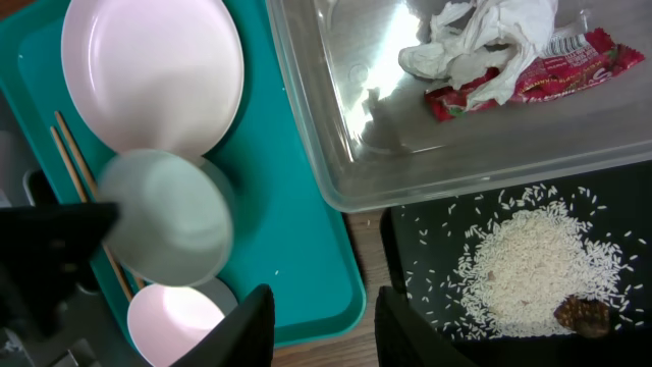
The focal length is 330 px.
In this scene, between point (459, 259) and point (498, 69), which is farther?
point (459, 259)

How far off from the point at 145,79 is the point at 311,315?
0.299 m

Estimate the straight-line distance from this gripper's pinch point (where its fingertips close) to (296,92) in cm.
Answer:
14.7

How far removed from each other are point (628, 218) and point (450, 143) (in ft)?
0.539

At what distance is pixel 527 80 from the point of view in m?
0.241

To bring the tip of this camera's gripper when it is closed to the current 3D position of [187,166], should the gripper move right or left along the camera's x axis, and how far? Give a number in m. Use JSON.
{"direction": "left", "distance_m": 0.115}

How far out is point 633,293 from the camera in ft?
0.969

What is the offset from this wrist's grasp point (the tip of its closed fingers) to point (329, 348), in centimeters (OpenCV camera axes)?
(0.8, 15.2, 27.6)

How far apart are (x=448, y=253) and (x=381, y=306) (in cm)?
25.5

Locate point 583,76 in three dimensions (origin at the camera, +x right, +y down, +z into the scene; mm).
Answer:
(183, -74, 231)

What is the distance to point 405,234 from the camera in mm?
317

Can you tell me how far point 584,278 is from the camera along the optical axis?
0.298 m

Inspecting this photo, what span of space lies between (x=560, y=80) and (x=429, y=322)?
24.9 centimetres

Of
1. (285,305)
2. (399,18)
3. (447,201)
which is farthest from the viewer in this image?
(285,305)

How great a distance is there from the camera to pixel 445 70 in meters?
0.256

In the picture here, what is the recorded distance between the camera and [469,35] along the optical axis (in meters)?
0.244

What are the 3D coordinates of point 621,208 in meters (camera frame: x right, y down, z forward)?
(0.256, 0.023, 0.280)

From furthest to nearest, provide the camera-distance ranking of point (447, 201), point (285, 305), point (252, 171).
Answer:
point (285, 305)
point (252, 171)
point (447, 201)

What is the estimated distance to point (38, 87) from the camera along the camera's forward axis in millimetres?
351

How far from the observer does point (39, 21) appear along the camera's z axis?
329mm

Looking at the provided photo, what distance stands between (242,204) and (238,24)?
6.76 inches

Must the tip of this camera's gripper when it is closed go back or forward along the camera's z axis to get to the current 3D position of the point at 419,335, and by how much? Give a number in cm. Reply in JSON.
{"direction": "back", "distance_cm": 3.1}

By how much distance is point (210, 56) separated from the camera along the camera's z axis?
0.306m

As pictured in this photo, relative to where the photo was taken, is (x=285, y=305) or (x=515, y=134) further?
(x=285, y=305)

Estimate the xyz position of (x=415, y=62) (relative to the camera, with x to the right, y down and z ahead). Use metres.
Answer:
(0.074, -0.096, 0.264)

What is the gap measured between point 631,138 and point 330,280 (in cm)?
26.7

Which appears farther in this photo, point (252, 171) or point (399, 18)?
point (252, 171)
